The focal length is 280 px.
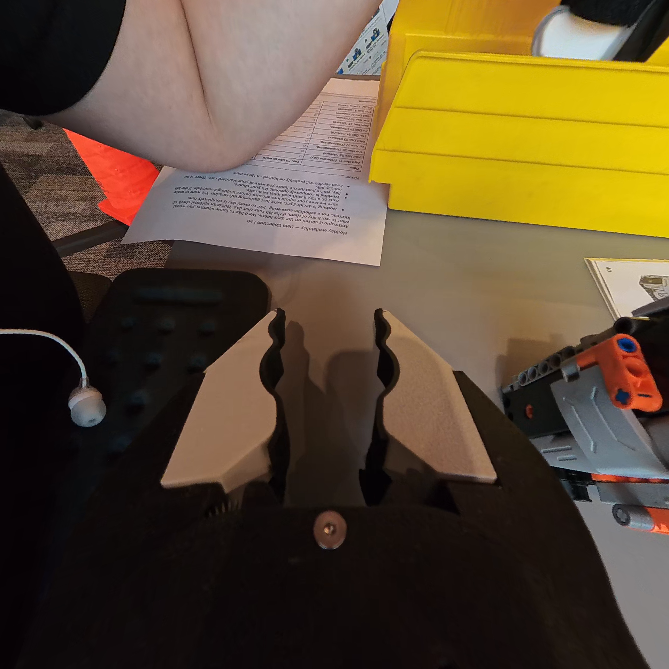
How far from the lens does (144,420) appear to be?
0.13 m

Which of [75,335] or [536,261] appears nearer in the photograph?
[75,335]

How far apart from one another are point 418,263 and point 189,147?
0.19m

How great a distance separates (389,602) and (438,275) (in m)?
0.19

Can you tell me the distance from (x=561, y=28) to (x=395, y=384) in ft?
0.81

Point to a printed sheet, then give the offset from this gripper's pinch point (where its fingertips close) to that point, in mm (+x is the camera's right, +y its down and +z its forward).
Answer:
(275,213), offset (-47, -86, 77)

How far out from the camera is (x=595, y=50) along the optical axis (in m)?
0.17

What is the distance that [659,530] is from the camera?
10.1 cm

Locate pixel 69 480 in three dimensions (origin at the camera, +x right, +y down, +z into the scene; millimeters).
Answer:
(-115, 63, 122)

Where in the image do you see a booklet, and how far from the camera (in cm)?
[630,286], 19.5 cm

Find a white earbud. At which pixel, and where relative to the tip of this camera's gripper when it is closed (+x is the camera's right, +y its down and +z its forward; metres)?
(87, 405), offset (-0.112, 0.046, -0.025)

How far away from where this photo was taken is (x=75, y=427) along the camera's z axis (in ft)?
0.43

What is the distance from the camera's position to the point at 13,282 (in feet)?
0.42

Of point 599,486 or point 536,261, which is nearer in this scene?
point 599,486

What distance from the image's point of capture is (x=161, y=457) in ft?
0.22

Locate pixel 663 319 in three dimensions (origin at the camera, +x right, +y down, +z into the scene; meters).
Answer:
(0.103, -0.005, 0.088)

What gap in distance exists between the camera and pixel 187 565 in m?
0.05

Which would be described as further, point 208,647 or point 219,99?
point 219,99

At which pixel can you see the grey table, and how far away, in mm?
(452, 289), 196 mm

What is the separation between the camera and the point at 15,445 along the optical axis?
123 millimetres
